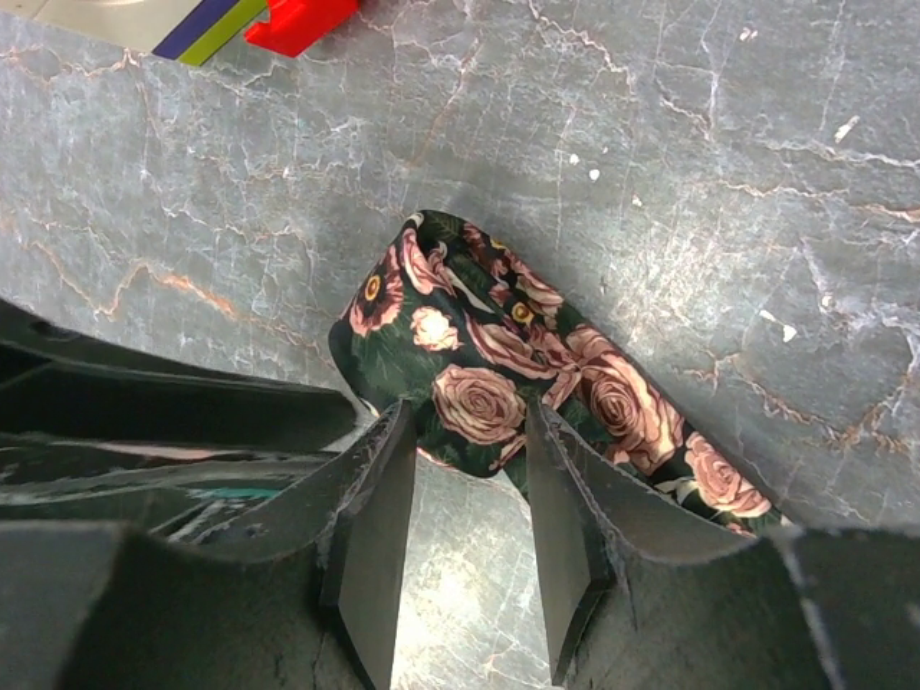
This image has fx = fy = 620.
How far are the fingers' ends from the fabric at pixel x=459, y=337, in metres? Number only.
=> 0.020
